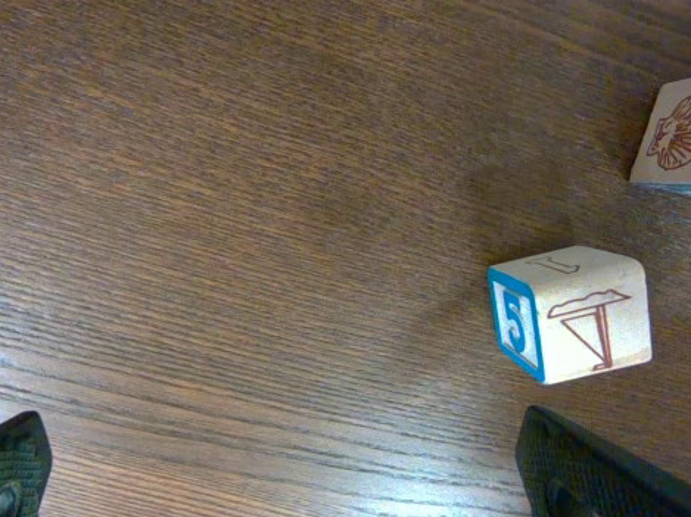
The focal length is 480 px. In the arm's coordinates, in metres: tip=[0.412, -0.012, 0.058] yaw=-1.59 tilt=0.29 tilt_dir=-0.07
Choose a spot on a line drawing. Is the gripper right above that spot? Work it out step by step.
Line drawing: pixel (588, 307)
Going straight down, the gripper lands at: (281, 332)
Offset right in the image: about 0.083 m
Offset up in the image: about 0.018 m
Image right, in the arm's axes = (cos(yaw), sin(yaw)) = (cos(-1.59), sin(-1.59)) = (-0.019, -1.000)
Image up, in the arm's axes = (-sin(yaw), cos(yaw)) = (1.000, -0.019)
Move = offset right * image right + offset up * image up = 0.083 * (-0.019, -1.000) + 0.018 * (1.000, -0.019) = (0.016, -0.083) m
Goal = tip + move = (0.412, -0.012) + (0.016, -0.083) = (0.428, -0.095) m
Length of the move = sqrt(0.016^2 + (-0.083)^2) = 0.085 m
Lined up (within 0.02 m)? 0.085 >= 0.02, so no
